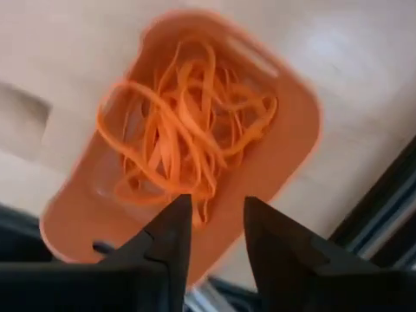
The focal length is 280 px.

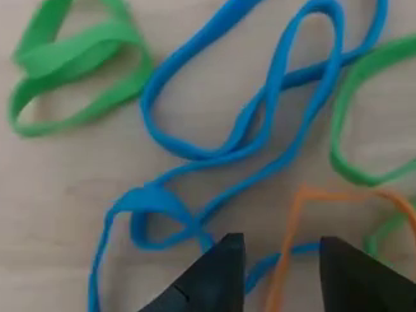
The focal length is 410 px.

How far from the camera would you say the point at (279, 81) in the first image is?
~0.146 m
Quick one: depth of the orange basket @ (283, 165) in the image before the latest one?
~0.157 m
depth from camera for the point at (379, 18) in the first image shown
~0.181 m
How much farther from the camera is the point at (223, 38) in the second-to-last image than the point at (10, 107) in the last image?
0.031 m
